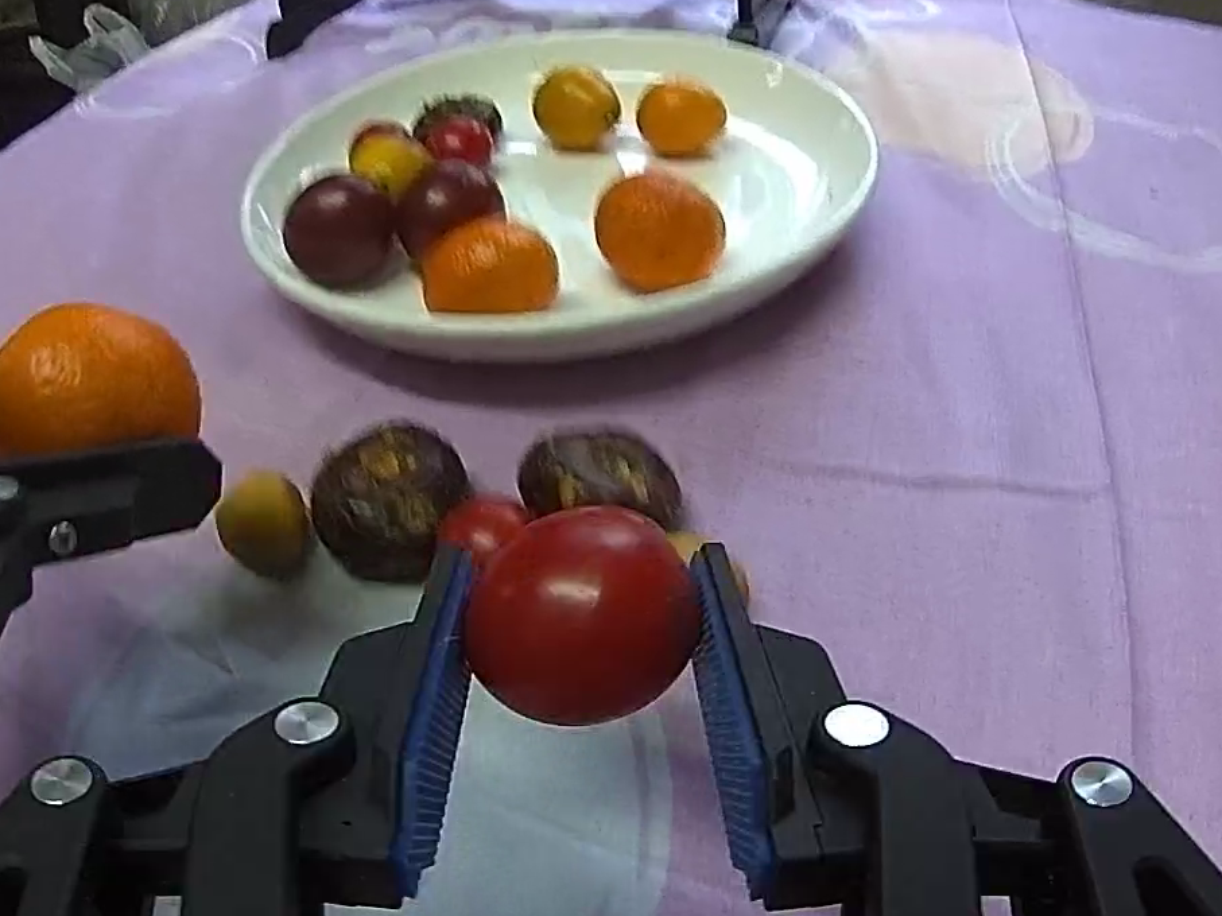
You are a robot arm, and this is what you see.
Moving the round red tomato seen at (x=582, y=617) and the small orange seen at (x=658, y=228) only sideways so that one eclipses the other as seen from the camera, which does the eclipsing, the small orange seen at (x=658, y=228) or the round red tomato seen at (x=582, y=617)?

the round red tomato

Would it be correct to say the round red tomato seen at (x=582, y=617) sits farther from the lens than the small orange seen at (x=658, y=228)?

no

